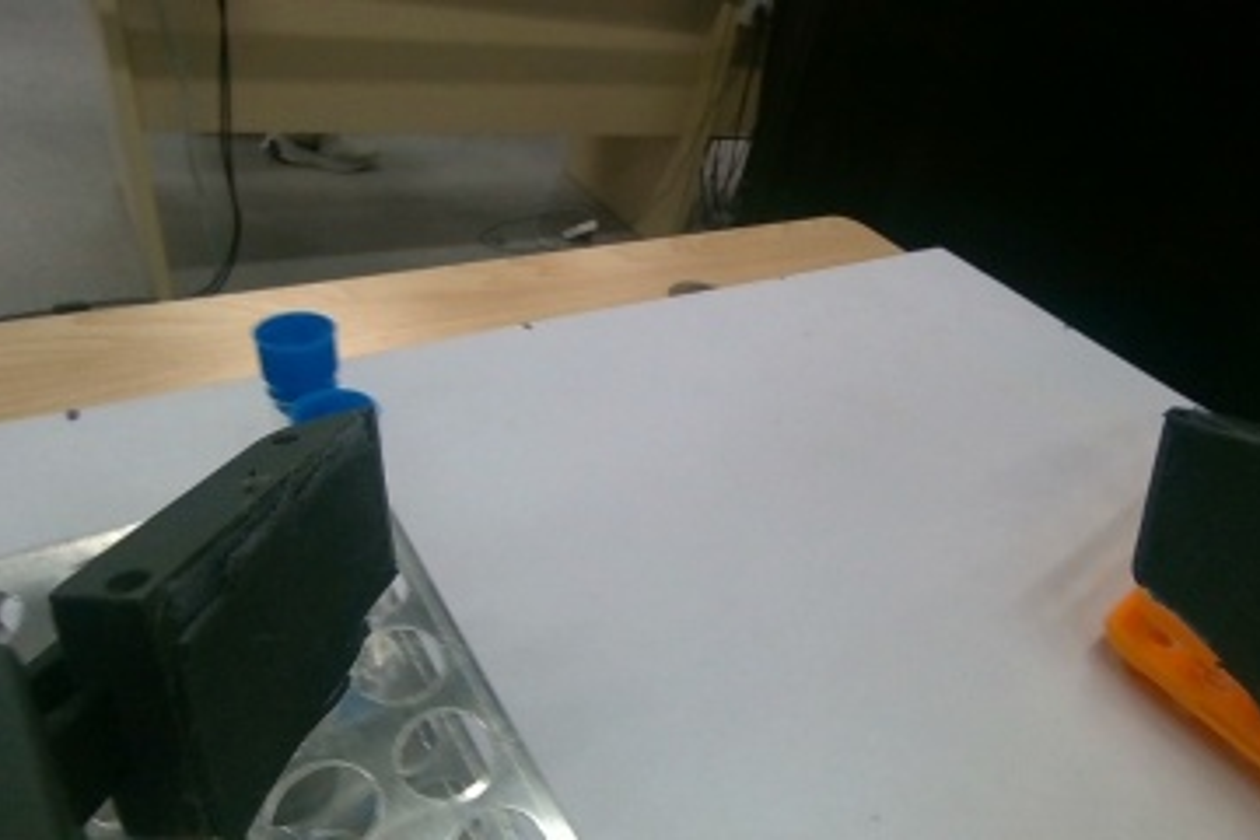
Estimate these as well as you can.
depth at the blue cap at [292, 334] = 16 cm.
